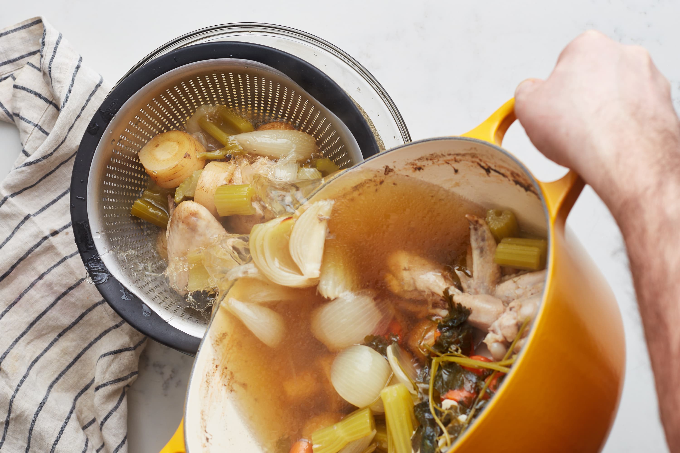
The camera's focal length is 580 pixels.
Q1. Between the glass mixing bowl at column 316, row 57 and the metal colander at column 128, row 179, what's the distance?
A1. ~0.192 m

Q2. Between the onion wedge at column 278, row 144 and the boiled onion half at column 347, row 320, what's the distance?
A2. ~0.182 m

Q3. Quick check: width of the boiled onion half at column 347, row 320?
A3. 0.052 m

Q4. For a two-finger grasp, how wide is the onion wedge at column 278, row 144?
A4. 0.024 m

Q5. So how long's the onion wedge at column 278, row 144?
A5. around 0.071 m

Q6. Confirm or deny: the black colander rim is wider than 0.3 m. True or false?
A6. False

